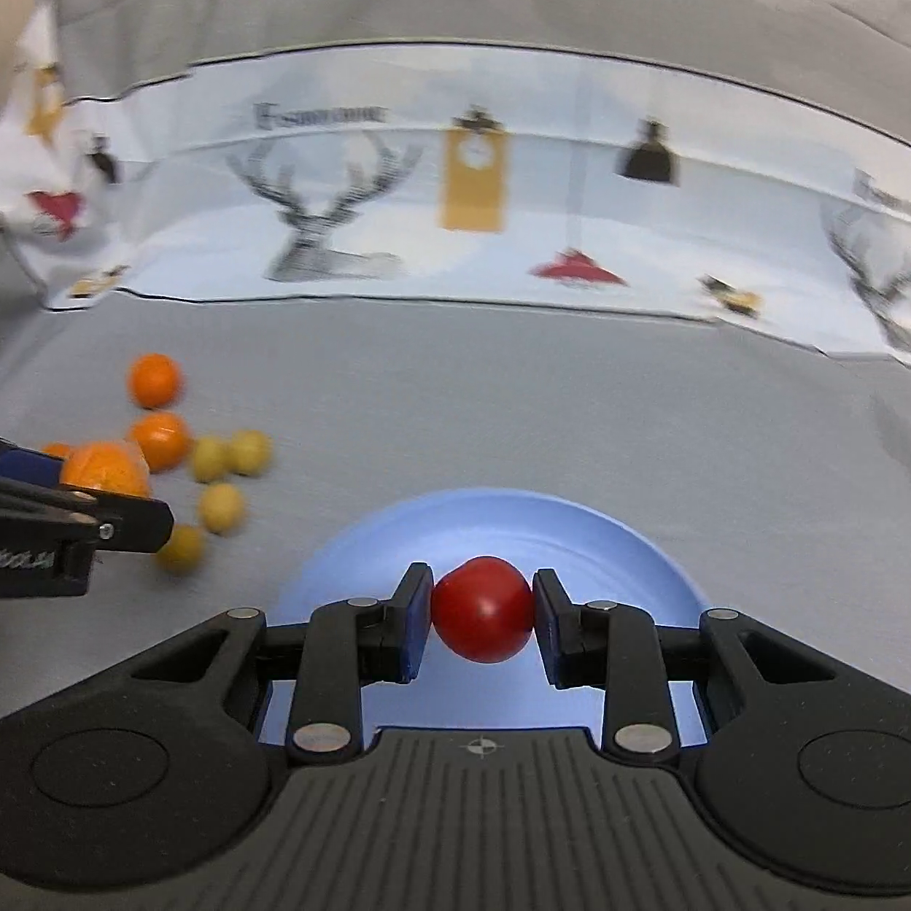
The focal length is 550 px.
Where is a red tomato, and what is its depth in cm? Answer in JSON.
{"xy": [482, 606], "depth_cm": 13.3}
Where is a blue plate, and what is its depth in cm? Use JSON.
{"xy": [599, 556], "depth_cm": 25.9}
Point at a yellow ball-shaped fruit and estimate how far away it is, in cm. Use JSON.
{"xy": [223, 504], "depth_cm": 26.3}
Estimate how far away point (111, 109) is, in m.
0.405
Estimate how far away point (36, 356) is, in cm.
35.0
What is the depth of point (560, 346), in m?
0.389
